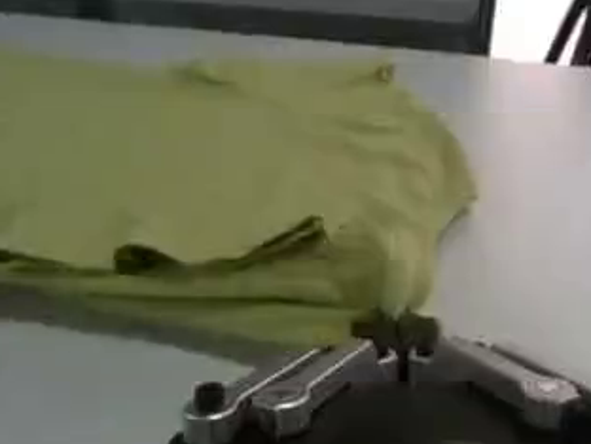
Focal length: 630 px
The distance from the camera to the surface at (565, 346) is 9.9 inches.
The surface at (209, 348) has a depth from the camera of 10.4 inches.
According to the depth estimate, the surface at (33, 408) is 9.5 inches from the camera.
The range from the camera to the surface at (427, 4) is 39.6 inches.
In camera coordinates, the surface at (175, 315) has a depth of 10.9 inches.
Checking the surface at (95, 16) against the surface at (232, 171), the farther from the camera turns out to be the surface at (95, 16).
